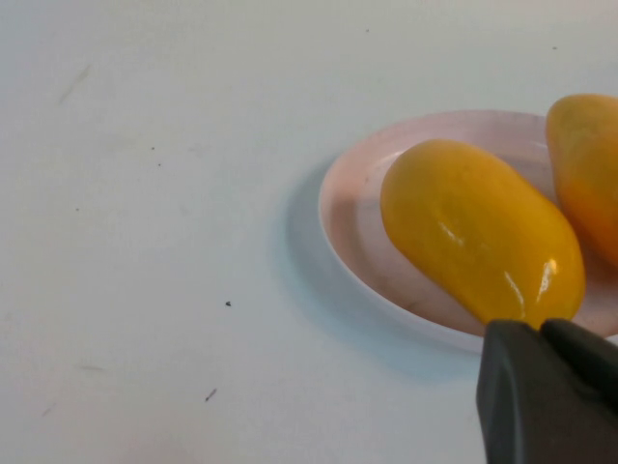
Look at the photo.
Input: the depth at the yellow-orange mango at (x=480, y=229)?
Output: 24.1 centimetres
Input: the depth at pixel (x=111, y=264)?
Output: 31.7 centimetres
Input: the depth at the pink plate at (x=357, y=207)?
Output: 33.5 centimetres
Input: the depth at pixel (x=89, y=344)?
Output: 27.8 centimetres
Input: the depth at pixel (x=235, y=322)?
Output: 28.2 centimetres
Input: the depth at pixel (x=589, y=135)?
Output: 27.8 centimetres
